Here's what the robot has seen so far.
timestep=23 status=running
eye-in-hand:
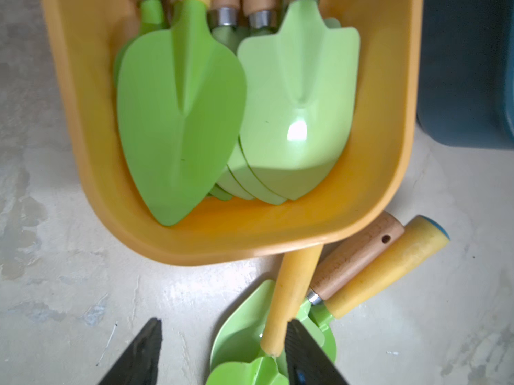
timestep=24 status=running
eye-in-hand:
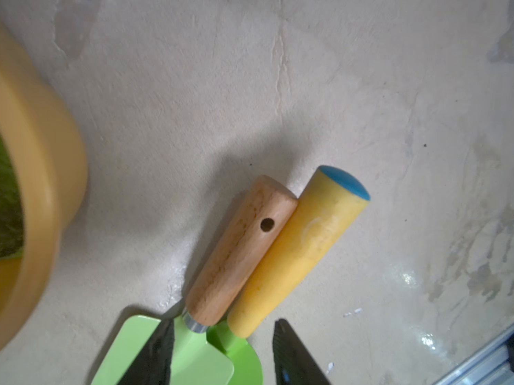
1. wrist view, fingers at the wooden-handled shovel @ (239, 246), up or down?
Up.
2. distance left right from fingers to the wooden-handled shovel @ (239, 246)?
0.4 centimeters to the right.
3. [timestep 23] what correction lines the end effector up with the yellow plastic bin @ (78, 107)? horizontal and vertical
6.1 centimeters to the left, 7.8 centimeters up.
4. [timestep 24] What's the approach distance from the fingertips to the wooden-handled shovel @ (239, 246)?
2.4 centimeters.
